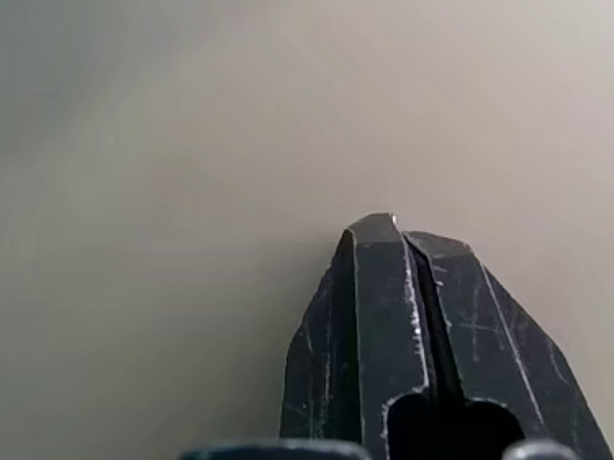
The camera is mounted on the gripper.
How far is the surface at [380, 385] from where the picture was taken? I need it in centimetres. Format: JSON
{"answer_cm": 6.1}
Camera distance of the surface at [482, 339]? I need it in centimetres. Format: JSON
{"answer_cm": 6.7}
How far back from the lens is the surface at [442, 270]? I need it in centimetres. Format: JSON
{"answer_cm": 7.5}
How far does the surface at [416, 396] lie from the point of view of this shot? I need it in centimetres. Format: JSON
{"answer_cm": 6.1}
Say the depth of the surface at [408, 293]. I need it in centimetres. Format: JSON
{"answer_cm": 7.2}
how far away is the surface at [370, 274] from the camera in this shot
I need it in centimetres. Format: JSON
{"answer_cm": 7.4}
